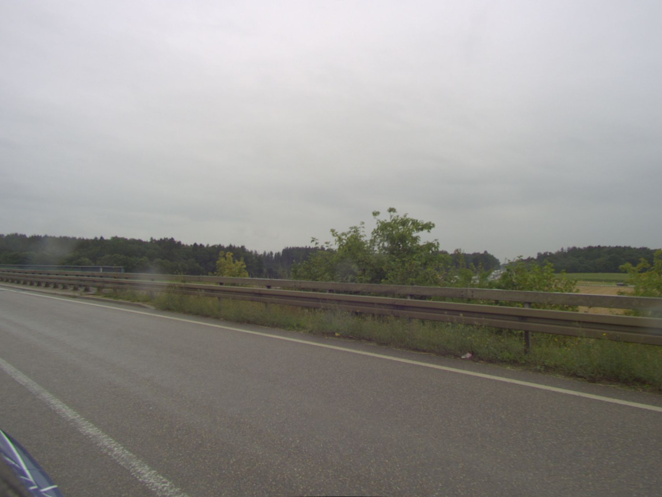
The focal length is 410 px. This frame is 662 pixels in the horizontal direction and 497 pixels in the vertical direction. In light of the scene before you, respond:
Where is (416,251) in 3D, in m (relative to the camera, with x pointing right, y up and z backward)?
(2.52, -0.08, -12.08)

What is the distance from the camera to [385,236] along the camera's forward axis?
12.2 m

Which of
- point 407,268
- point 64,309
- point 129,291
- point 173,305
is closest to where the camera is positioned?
point 407,268

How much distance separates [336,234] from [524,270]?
5.97m

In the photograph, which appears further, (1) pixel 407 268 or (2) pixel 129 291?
(2) pixel 129 291

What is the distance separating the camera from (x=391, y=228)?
12.3m

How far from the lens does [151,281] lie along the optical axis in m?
13.9

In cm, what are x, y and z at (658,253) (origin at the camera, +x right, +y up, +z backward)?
(624, -9, -767)

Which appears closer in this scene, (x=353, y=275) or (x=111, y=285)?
(x=353, y=275)

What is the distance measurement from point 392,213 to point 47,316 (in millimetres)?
9773

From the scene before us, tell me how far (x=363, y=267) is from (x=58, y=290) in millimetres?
16528

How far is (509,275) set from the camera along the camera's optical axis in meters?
8.98

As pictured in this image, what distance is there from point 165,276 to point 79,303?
3752 mm

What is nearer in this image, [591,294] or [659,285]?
[591,294]

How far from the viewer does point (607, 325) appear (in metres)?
4.98

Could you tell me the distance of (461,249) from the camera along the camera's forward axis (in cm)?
964

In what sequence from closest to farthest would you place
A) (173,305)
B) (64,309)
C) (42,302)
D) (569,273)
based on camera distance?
(569,273) < (173,305) < (64,309) < (42,302)

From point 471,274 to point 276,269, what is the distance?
655cm

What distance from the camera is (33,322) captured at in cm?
987

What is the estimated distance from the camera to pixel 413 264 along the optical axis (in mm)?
11954

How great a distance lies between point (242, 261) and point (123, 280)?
19.4 ft

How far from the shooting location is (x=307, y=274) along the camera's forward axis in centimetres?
1311

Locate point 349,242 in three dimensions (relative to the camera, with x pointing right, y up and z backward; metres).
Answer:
(0.60, 0.19, -12.93)
